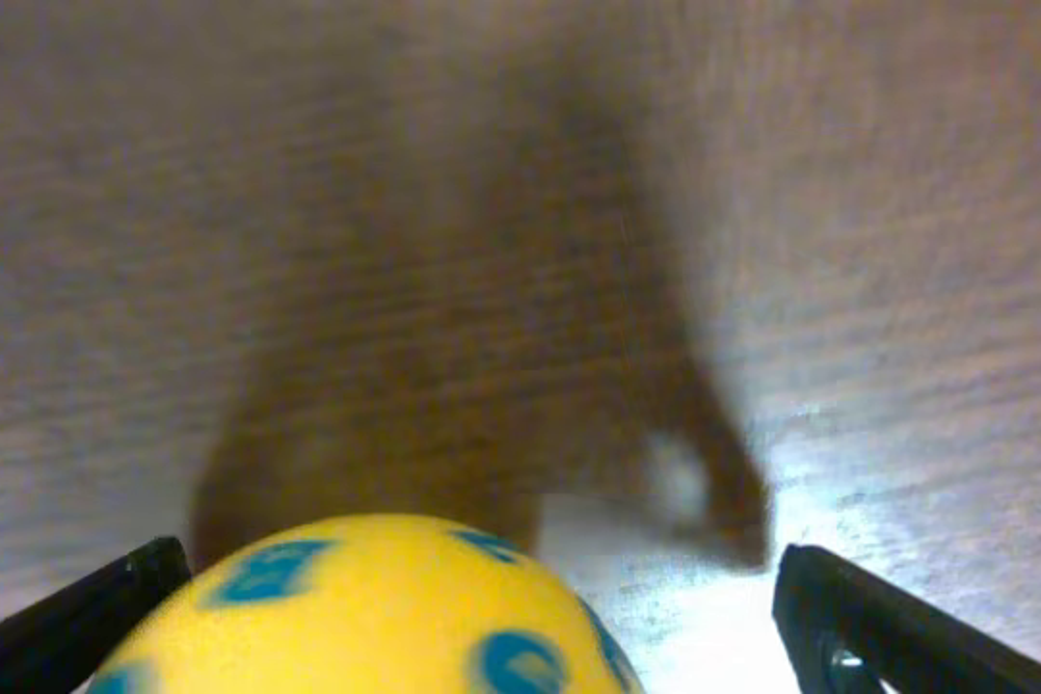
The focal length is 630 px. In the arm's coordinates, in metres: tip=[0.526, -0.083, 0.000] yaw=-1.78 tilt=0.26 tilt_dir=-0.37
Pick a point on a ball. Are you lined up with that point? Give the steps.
Ball: at (371, 604)
Spot straight below the gripper: (489, 548)
Error right in the picture ≈ -0.013 m
Error up in the picture ≈ 0.017 m, after correcting for the viewing angle (in raw pixels, the point is below the landing spot)
Picture right, in the arm's axes = (cos(yaw), sin(yaw)) = (cos(-1.78), sin(-1.78)) = (-0.208, -0.978)
Picture up, in the arm's axes = (-sin(yaw), cos(yaw)) = (0.978, -0.208)
Move = error right × picture right + error up × picture up = -0.013 × (-0.208, -0.978) + 0.017 × (0.978, -0.208) = (0.019, 0.009) m
Goal = tip + move = (0.526, -0.083) + (0.019, 0.009) = (0.545, -0.074) m
Length of the move = √(0.019² + 0.009²) = 0.021 m
Lined up (within 0.02 m)? 0.021 ≥ 0.02, so no
